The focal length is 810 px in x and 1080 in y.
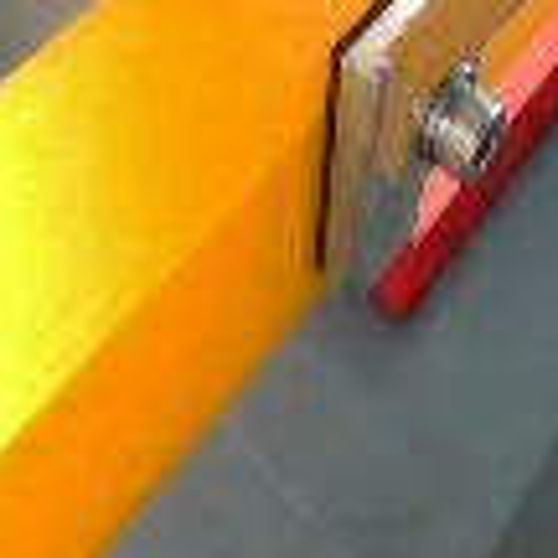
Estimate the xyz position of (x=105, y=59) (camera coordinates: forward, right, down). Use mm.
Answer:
(132, -28, -27)

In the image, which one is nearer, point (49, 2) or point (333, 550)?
point (333, 550)

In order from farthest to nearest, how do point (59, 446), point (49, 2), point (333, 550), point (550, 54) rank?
point (49, 2) > point (550, 54) > point (333, 550) > point (59, 446)

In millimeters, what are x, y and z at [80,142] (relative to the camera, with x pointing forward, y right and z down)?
(124, -31, -16)

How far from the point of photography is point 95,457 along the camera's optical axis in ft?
0.38

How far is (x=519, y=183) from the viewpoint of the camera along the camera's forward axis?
478 millimetres

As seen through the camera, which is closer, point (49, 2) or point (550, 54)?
point (550, 54)

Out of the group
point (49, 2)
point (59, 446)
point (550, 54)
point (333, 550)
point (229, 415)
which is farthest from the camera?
point (49, 2)

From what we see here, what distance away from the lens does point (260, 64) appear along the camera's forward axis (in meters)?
0.13

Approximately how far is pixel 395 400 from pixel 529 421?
0.07m

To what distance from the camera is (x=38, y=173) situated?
0.12 metres

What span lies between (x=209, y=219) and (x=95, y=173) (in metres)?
0.02

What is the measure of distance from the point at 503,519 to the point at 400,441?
0.180 ft

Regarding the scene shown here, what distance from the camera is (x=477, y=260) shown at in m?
0.45

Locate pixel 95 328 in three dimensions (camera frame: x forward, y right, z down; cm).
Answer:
(10.8, -2.5, 0.5)

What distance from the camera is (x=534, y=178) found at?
0.48 metres

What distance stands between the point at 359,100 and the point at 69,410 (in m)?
0.05

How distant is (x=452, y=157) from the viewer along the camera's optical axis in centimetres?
12.1

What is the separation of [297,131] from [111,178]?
2.9 centimetres

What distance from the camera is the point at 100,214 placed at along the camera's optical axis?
117 mm

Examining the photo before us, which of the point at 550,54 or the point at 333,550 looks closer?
the point at 333,550

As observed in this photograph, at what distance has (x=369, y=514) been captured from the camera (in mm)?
380

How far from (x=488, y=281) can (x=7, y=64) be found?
0.31 meters
